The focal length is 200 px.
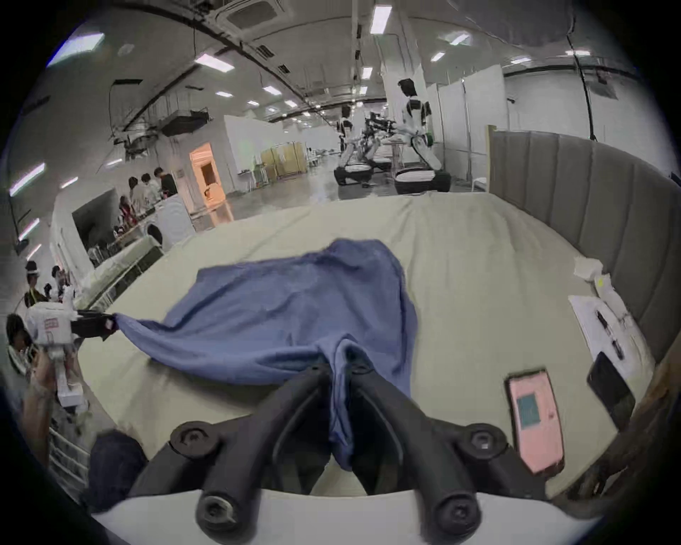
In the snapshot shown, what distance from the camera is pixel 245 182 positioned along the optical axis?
20.036 feet

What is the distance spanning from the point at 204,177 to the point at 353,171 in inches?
242.36

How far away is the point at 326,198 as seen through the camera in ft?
10.724

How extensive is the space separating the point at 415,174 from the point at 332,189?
2.041 metres

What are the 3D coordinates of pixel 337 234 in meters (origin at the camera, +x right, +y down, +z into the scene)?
(-0.009, -0.126, 0.650)

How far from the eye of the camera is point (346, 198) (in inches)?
115.49

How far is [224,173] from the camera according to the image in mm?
5788

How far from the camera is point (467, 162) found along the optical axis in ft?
8.144

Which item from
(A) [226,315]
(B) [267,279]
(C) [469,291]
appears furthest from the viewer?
(B) [267,279]

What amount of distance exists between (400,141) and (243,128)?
6.208m

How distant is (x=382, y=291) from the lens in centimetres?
36.2

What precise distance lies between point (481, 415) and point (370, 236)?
52.0 centimetres

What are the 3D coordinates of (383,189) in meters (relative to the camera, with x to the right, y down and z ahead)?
(0.682, -1.338, 3.001)

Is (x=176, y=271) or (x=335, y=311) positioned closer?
(x=335, y=311)

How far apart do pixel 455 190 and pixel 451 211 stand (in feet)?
7.862

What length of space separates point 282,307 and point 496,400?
396mm

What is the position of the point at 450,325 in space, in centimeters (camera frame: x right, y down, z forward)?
(17.9, 8.6, 29.1)

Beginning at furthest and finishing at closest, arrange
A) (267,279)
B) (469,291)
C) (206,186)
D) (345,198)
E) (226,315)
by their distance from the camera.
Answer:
(206,186) → (345,198) → (267,279) → (226,315) → (469,291)

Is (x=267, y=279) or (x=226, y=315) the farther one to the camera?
(x=267, y=279)

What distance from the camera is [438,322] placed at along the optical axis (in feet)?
0.990

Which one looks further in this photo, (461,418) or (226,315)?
(226,315)

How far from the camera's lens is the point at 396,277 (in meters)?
0.380

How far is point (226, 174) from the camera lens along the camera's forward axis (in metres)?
5.802
